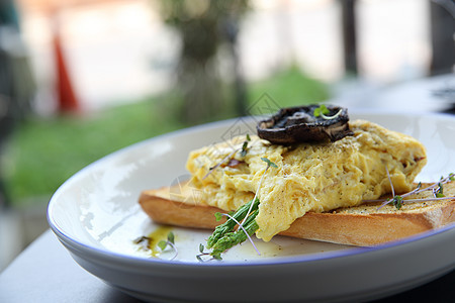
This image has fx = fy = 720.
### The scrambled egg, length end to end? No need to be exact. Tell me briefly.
Roughly 5 inches at its longest.

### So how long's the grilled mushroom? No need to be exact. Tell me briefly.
Around 2 inches, longest side.

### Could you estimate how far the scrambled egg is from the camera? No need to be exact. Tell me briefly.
Estimated at 16 inches.

